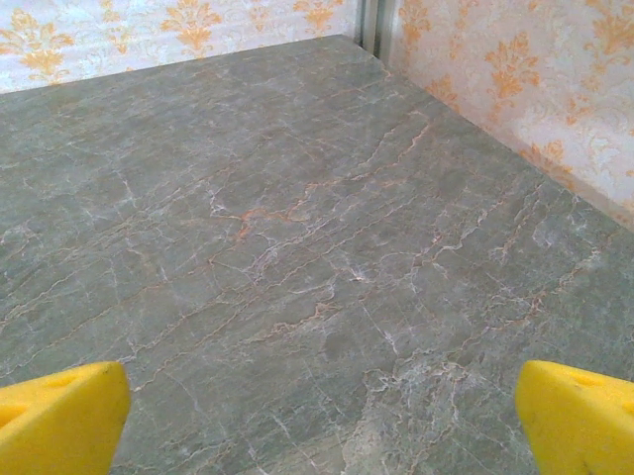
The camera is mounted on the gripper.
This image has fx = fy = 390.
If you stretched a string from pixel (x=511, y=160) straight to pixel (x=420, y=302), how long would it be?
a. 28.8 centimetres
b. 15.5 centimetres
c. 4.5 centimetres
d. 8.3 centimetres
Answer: b. 15.5 centimetres
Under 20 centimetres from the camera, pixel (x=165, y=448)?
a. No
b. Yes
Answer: b. Yes
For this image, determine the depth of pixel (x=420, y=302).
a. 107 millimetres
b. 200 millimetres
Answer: b. 200 millimetres
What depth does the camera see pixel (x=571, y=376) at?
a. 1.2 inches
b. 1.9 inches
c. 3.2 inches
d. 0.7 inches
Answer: c. 3.2 inches
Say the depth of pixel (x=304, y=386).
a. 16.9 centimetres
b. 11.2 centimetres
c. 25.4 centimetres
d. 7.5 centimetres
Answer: a. 16.9 centimetres
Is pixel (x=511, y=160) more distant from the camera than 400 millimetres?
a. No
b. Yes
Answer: a. No
